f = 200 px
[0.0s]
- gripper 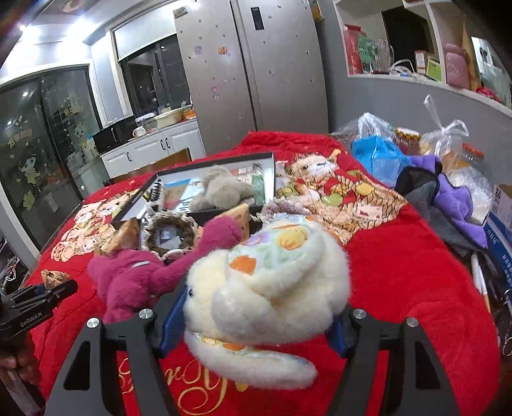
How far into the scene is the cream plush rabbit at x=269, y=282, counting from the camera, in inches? 2.7 inches
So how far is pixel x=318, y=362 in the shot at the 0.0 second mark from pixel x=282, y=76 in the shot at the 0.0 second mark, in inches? 53.4 inches
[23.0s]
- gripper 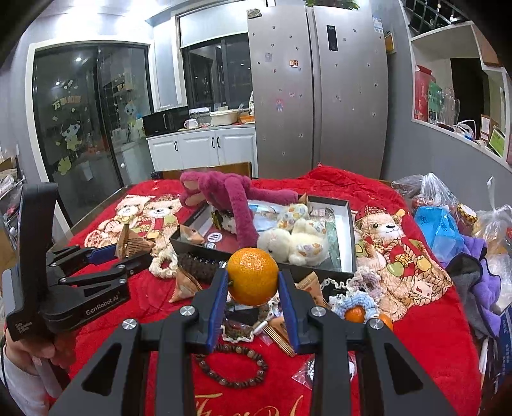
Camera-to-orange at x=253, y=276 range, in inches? 4.5 inches
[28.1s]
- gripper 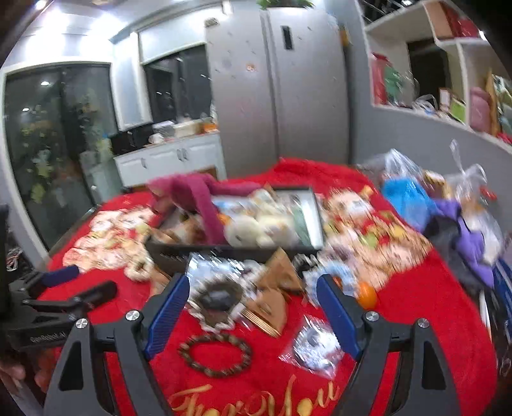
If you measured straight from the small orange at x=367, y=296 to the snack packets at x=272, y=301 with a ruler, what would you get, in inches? 4.5 inches
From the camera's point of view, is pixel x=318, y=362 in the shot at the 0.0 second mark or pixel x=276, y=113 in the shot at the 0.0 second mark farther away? Pixel x=276, y=113 in the shot at the 0.0 second mark
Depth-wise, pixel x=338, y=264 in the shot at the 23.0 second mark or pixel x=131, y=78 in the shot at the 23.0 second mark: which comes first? Pixel x=338, y=264 in the shot at the 23.0 second mark
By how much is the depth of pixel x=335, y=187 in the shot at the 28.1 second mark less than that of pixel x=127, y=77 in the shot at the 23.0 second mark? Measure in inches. 41.9 inches
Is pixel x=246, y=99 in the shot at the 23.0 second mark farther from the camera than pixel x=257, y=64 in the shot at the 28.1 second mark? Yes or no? Yes
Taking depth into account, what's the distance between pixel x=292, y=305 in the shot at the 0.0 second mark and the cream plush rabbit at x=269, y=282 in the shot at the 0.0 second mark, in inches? 0.5 inches
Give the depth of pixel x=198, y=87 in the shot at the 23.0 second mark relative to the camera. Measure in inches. 75.0 inches
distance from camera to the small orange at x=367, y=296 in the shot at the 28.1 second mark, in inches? 7.6 inches
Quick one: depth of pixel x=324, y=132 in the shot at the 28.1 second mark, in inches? 45.8 inches
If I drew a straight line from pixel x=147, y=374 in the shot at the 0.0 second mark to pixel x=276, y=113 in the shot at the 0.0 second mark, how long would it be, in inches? 53.5 inches
